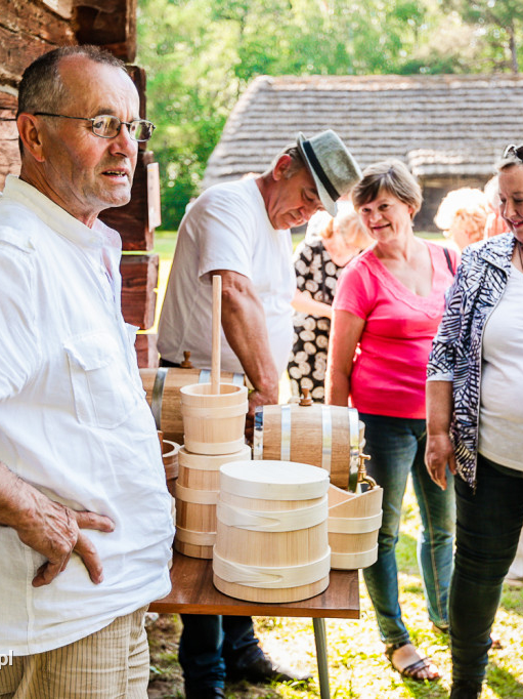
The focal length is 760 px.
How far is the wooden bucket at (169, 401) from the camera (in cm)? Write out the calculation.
Edge pixels: (142, 383), (246, 383)
Real size ≈ 30.2 cm
Size in the image = 246 - 142 = 104 px
Distance = focal length * real size / size in the image = 760 * 30.2 / 104 = 220.7 cm
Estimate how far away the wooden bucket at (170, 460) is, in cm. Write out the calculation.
Edge pixels: (171, 440), (168, 480)
Real size ≈ 10.7 cm
Size in the image = sqrt((171 - 168)^2 + (480 - 440)^2) = 40 px
Distance = focal length * real size / size in the image = 760 * 10.7 / 40 = 203.3 cm
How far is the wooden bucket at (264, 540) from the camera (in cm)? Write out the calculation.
Edge pixels: (271, 460), (271, 602)
Real size ≈ 32.1 cm
Size in the image = 602 - 460 = 142 px
Distance = focal length * real size / size in the image = 760 * 32.1 / 142 = 171.8 cm
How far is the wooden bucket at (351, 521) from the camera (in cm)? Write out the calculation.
Edge pixels: (356, 493), (354, 569)
Real size ≈ 19.4 cm
Size in the image = sqrt((356 - 354)^2 + (569 - 493)^2) = 76 px
Distance = focal length * real size / size in the image = 760 * 19.4 / 76 = 194.0 cm
